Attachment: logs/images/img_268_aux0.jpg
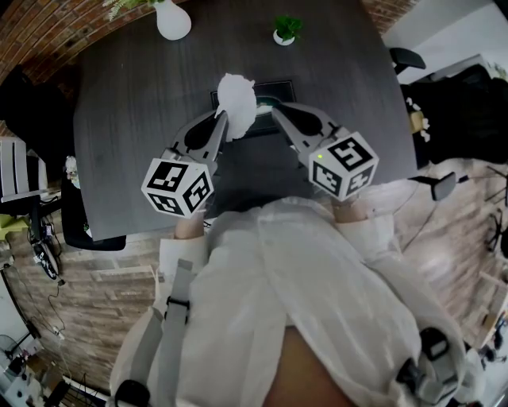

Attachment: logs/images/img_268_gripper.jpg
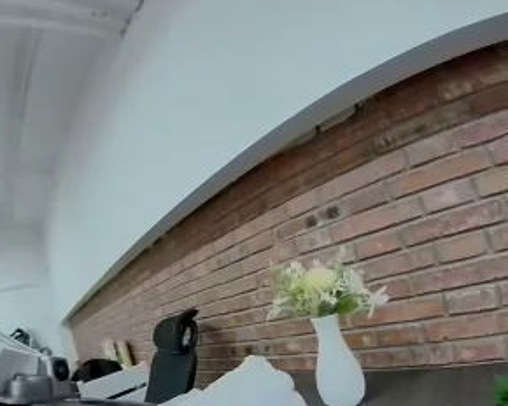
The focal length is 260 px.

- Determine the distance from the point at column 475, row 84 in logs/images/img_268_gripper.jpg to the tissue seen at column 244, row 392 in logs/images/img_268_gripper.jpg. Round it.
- 73 centimetres
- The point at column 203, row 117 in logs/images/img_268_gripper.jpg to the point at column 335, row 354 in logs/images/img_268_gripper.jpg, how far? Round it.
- 78 centimetres
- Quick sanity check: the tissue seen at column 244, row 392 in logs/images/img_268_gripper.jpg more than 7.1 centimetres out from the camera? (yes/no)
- yes
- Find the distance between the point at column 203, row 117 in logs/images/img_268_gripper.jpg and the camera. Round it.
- 88 centimetres
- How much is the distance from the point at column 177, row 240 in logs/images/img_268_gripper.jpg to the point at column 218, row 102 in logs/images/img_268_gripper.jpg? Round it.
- 62 centimetres
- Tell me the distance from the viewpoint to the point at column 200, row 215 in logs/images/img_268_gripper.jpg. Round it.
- 107 centimetres
